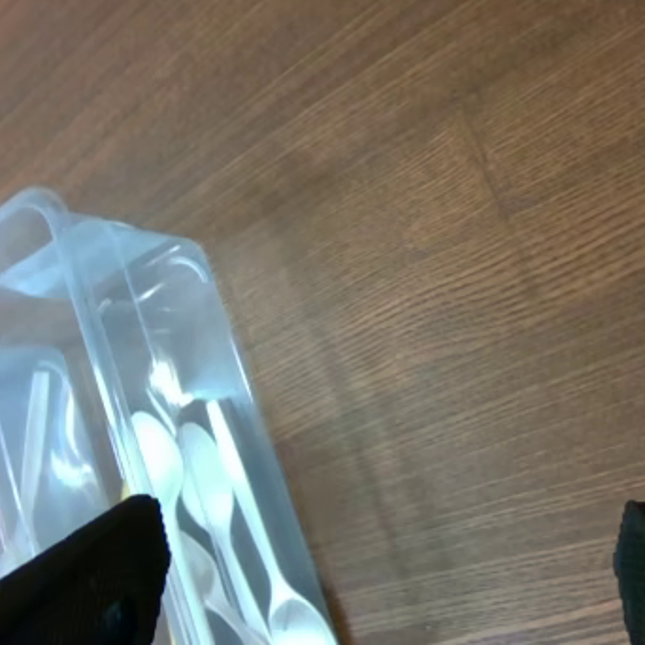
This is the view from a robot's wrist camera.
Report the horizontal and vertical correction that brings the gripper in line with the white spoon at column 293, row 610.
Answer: 50 millimetres to the left, 196 millimetres down
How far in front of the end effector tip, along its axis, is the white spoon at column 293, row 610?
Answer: ~143 millimetres
